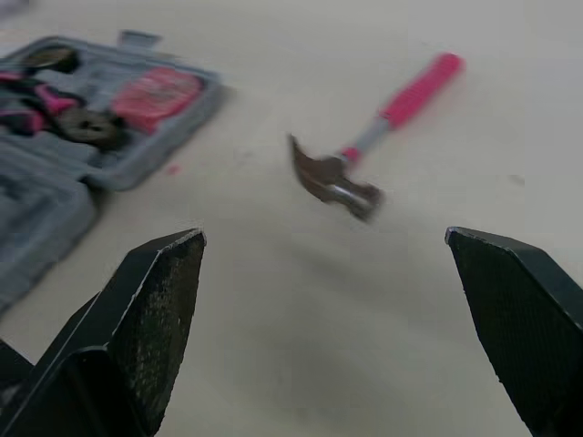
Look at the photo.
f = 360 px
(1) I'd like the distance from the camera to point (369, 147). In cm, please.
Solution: 22.4cm
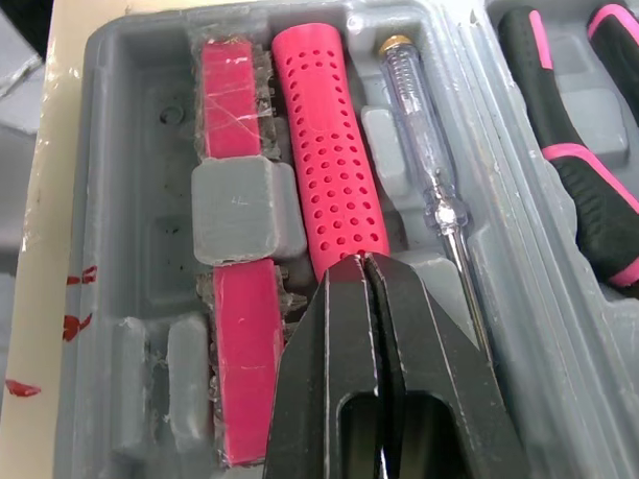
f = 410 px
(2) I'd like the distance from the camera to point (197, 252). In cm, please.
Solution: 10.6cm
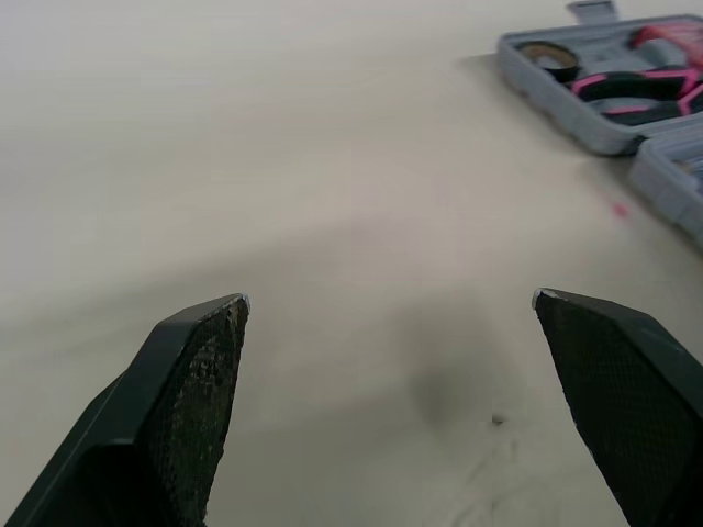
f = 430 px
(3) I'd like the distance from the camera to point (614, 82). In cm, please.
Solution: 25.3cm
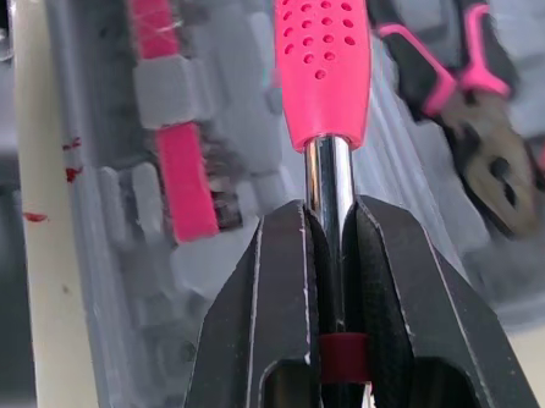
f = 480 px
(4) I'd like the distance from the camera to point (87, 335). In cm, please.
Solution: 18.5cm
